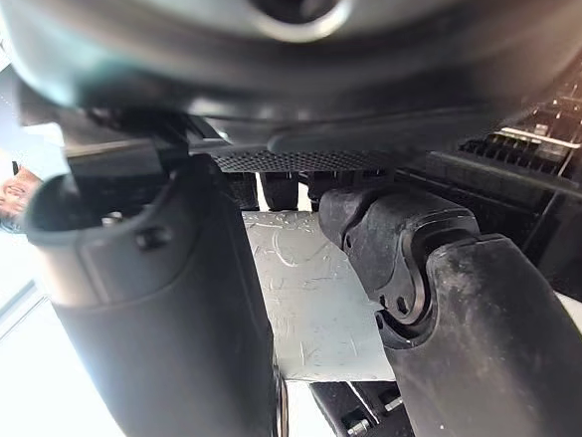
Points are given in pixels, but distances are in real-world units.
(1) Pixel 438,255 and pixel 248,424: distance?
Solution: 5.7 centimeters
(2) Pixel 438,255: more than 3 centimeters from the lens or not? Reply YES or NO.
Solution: YES
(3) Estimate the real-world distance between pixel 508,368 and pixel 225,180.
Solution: 6.7 centimeters
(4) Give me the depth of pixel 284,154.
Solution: 7.2 centimeters
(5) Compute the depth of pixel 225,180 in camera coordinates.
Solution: 6.5 centimeters
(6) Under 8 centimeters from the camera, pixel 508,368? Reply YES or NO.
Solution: YES
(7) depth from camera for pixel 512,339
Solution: 5.5 centimeters
